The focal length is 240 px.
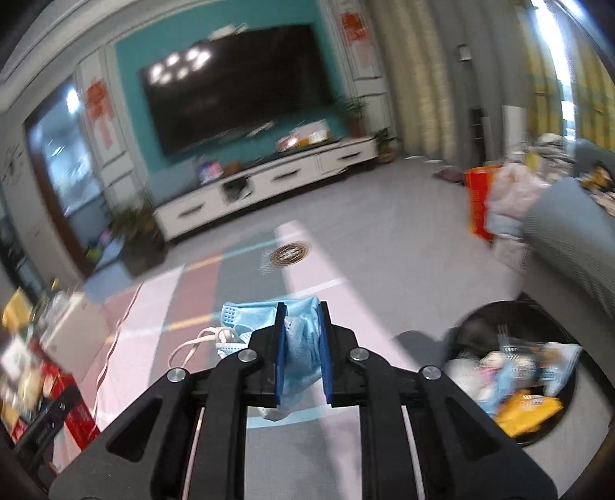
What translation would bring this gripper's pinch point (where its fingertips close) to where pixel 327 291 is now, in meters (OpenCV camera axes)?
(0.037, 0.033, 0.262)

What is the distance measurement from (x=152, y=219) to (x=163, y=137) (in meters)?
0.730

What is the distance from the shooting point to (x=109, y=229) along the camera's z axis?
287.1 centimetres

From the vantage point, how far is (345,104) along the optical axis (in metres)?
2.011

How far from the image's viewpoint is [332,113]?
2028 mm

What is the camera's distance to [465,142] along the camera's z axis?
5.229 feet

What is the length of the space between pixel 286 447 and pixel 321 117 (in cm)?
236.2

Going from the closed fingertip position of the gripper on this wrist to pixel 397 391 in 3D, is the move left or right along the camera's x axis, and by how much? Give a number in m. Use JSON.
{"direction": "right", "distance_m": 0.026}

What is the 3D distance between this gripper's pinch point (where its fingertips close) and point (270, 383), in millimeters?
64

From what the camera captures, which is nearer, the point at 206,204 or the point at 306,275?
the point at 306,275

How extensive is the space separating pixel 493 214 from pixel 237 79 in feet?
6.860

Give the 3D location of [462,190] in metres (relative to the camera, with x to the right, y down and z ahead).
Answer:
(1.191, -0.450, 1.455)

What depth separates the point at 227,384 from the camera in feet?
0.197

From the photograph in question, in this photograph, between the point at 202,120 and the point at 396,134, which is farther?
the point at 396,134

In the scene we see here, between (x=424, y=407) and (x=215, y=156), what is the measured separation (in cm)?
219.2

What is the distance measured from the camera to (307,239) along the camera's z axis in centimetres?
54.8

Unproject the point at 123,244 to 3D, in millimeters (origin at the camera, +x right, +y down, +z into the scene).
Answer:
(-1651, -51, 1691)

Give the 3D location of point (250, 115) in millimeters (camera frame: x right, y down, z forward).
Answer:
(-480, -1183, 1802)

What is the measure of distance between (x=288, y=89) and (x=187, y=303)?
206.6cm

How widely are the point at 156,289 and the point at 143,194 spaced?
5.888ft

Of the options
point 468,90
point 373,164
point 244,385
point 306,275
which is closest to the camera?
point 244,385

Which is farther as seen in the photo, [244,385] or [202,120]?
[202,120]

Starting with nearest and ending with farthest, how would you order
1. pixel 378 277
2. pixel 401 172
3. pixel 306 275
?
pixel 306 275, pixel 378 277, pixel 401 172

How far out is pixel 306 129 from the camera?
202.1cm

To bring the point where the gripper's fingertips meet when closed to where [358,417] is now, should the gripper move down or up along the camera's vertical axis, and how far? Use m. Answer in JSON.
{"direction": "down", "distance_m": 0.146}

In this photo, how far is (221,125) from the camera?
69.44 inches

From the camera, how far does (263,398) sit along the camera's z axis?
0.062m
